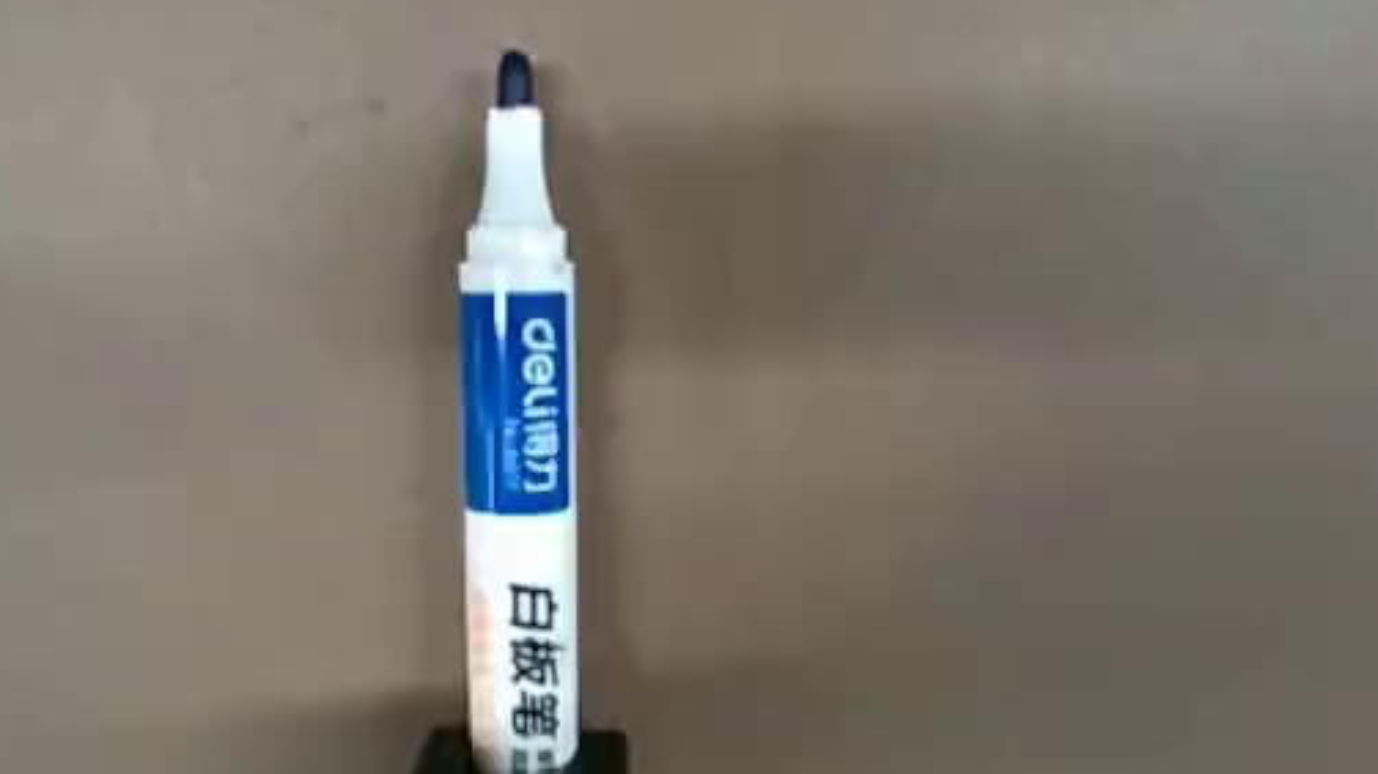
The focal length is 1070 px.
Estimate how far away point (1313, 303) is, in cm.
15.3
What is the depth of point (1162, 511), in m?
0.159
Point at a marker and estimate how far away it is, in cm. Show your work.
Pixel: (517, 278)
Edges: (468, 556), (575, 554)
Span in pixels = √((575 − 468)² + (556 − 554)²) = 107 px
Real span ≈ 1.4 cm
Depth = focal length × real span ÷ span in pixels = 1070 × 1.4 ÷ 107 = 14.0 cm
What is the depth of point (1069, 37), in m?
0.144
